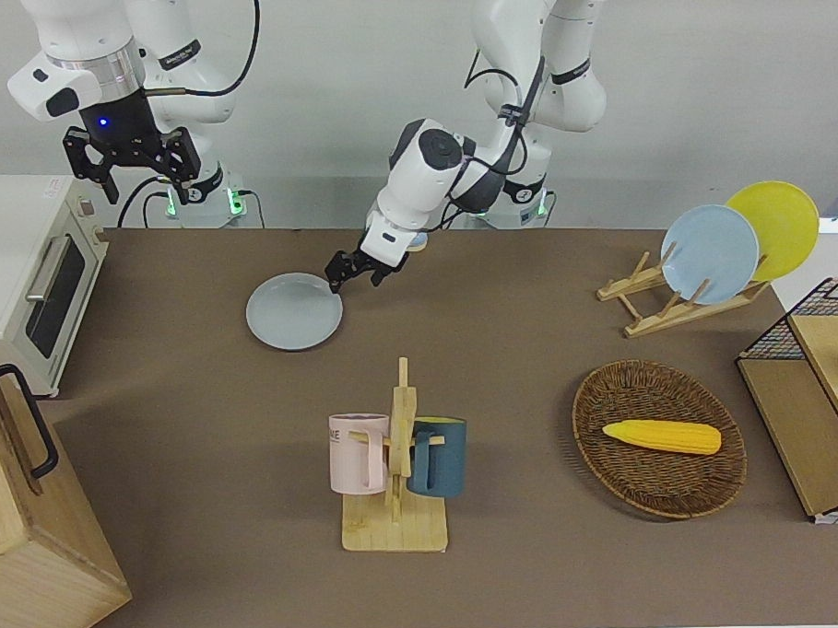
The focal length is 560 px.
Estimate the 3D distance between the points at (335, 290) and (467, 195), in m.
0.291
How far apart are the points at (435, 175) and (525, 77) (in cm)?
22.3
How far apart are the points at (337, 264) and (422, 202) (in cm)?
20.6
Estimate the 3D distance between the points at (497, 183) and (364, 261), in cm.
25.1
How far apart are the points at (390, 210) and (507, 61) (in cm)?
28.1
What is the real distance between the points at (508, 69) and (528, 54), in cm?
3.4
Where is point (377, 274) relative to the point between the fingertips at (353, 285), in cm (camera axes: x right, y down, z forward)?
4.5, -2.1, 0.5
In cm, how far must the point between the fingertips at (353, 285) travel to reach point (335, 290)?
5.0
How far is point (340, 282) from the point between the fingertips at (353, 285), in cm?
6.9
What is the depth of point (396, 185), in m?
0.826
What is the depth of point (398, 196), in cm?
83.2
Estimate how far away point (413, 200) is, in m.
0.822
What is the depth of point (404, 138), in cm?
85.5
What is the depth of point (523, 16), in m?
0.809
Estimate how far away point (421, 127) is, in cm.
85.9
